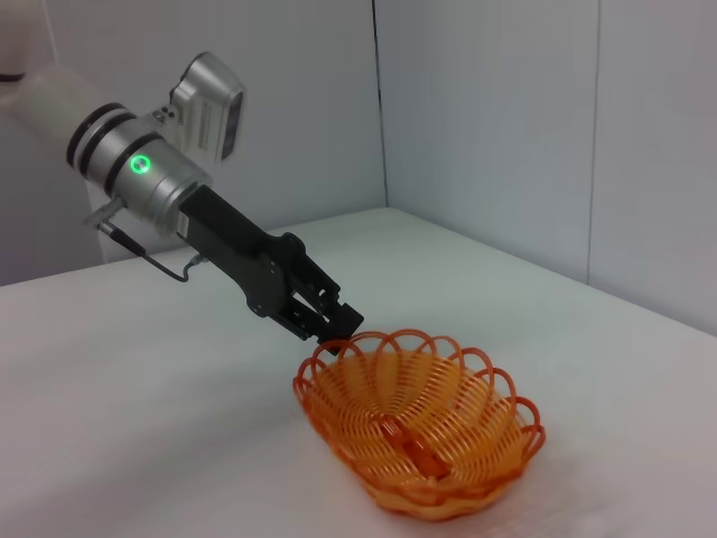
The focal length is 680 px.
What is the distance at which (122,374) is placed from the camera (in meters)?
0.55

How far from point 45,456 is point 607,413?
14.58 inches

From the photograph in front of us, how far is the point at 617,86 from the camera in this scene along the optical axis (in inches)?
22.31

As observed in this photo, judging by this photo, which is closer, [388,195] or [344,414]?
[344,414]

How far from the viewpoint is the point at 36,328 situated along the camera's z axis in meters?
0.66

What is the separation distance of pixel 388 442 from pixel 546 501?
10.0 centimetres

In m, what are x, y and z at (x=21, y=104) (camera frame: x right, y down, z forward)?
(-0.205, -0.099, 0.409)

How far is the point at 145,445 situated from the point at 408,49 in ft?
1.92

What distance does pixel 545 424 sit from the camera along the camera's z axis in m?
0.44

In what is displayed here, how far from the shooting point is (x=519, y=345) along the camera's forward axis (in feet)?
1.79

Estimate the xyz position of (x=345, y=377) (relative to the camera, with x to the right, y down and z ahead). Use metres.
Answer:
(-0.013, 0.073, 0.467)

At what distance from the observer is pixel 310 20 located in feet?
2.84

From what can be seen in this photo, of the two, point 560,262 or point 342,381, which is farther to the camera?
point 560,262

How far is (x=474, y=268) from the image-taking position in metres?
0.72

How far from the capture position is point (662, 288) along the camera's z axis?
576mm

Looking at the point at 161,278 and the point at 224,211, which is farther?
the point at 161,278

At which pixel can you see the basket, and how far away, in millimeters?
(420,432), 430 millimeters

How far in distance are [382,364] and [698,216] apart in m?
0.27
